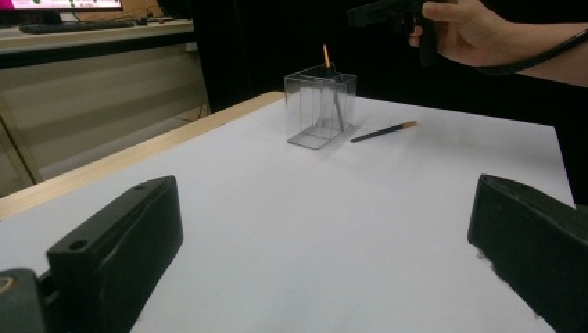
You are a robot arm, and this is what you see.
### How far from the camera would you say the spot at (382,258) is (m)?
Looks like 0.264 m.

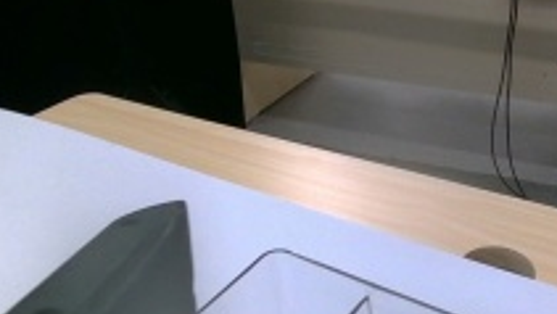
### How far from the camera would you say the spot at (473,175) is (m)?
Looks like 1.581 m.

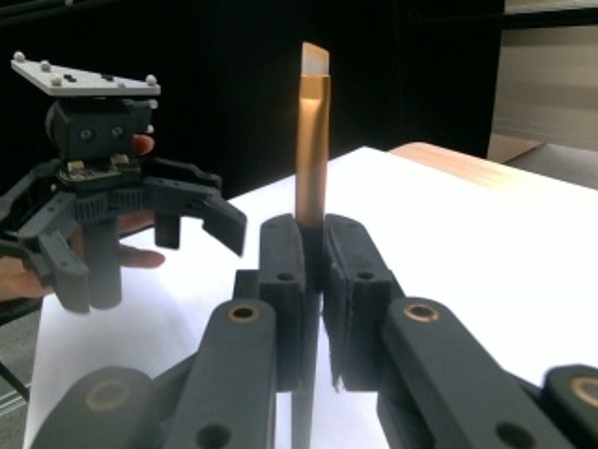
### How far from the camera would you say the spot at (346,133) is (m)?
Looks like 1.581 m.

